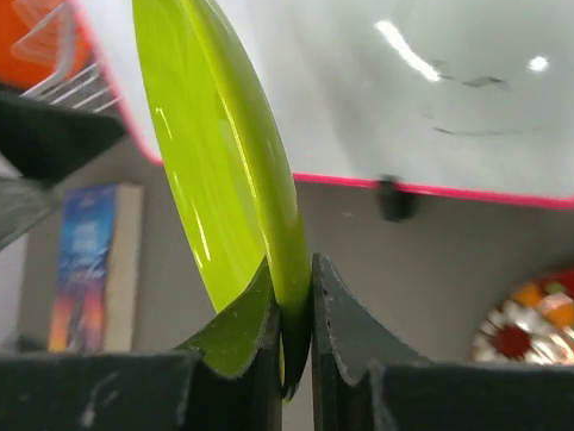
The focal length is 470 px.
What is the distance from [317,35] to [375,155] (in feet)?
0.272

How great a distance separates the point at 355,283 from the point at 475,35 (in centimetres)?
19.7

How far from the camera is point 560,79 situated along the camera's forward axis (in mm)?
204

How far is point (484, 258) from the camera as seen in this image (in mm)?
290

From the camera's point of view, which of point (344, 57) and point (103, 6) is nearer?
point (344, 57)

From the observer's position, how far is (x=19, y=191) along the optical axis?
19.6 cm

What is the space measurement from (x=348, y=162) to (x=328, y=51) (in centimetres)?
7.6

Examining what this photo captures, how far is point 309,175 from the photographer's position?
0.348 m

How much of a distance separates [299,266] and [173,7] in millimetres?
123

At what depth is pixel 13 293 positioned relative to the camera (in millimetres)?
799

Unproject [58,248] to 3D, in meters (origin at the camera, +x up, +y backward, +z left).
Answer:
(-0.045, -0.671, 0.319)

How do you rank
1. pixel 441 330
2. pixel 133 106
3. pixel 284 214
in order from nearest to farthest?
pixel 284 214 → pixel 441 330 → pixel 133 106

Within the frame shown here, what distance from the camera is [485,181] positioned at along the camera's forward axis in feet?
0.848

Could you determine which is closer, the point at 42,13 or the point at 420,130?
the point at 420,130

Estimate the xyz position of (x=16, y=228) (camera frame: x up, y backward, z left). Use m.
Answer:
(-0.005, -0.203, 0.114)

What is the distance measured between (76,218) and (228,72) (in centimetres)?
54.4

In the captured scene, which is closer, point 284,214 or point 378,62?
point 284,214

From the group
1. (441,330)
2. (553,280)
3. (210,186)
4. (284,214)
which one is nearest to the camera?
(284,214)

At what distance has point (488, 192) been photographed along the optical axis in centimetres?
26.1

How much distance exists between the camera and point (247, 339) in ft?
0.270

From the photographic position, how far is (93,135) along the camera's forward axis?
0.276 m

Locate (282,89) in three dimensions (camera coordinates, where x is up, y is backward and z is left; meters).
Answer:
(0.086, -0.317, 0.003)

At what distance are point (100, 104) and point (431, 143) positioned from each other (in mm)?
483
